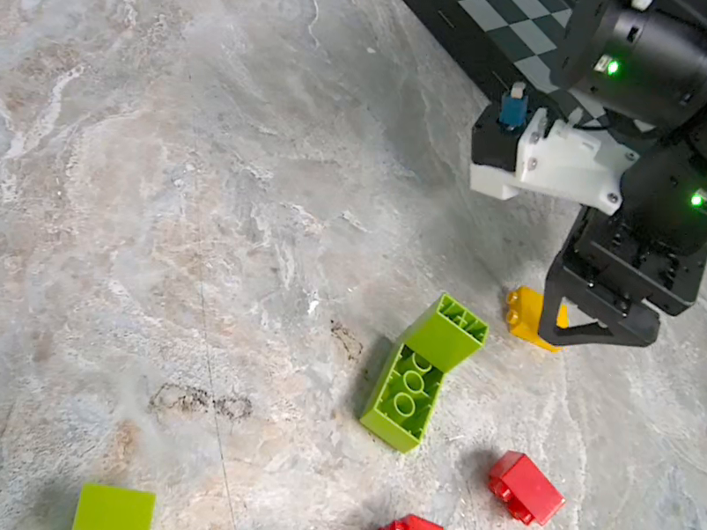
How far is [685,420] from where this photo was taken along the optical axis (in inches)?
18.63

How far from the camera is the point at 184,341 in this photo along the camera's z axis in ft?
1.08

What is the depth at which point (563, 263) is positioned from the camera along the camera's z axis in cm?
37.8

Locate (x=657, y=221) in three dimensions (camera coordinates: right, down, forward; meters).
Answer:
(0.169, -0.023, 0.354)

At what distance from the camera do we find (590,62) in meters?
0.29

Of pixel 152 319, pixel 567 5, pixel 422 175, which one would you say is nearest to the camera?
pixel 152 319

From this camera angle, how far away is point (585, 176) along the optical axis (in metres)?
0.38

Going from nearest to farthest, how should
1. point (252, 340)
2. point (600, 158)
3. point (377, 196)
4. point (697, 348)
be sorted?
point (252, 340) < point (600, 158) < point (377, 196) < point (697, 348)

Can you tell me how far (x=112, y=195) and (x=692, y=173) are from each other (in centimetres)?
32.6

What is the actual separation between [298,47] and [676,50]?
0.30 m

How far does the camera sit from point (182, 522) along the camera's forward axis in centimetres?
28.3

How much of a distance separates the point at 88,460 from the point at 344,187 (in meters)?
0.25

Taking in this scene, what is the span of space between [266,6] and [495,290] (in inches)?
11.78

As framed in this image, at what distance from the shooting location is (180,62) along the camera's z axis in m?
0.43

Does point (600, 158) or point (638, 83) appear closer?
point (638, 83)

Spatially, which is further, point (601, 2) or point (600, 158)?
point (600, 158)

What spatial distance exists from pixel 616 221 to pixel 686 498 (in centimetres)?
19.6

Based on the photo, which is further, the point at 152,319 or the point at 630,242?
the point at 630,242

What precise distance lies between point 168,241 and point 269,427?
122mm

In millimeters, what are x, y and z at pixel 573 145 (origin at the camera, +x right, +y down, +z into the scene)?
(133, -69, 381)

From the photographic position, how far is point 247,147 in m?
0.42

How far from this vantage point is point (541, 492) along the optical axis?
1.148 feet

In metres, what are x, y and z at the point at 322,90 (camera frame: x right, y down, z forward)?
(-0.028, -0.135, 0.489)
